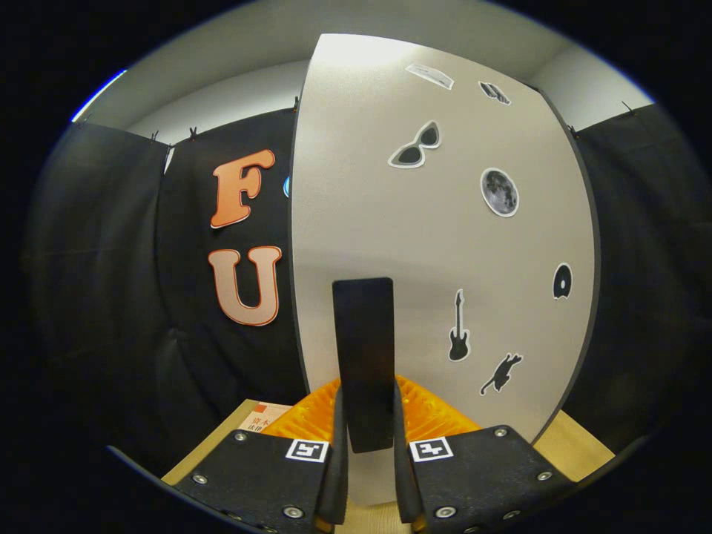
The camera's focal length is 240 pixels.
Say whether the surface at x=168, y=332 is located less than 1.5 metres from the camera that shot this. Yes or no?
Yes.
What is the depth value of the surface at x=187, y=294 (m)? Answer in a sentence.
The surface at x=187, y=294 lies at roughly 0.791 metres from the camera.
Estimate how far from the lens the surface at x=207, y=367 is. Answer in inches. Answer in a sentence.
The surface at x=207, y=367 lies at roughly 31.2 inches from the camera.
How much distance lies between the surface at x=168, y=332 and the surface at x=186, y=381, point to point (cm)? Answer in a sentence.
The actual distance between the surface at x=168, y=332 and the surface at x=186, y=381 is close to 25.6 centimetres.
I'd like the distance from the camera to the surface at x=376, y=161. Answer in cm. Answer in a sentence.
The range from the camera to the surface at x=376, y=161 is 15.7 centimetres.
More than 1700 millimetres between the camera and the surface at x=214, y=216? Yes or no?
No.
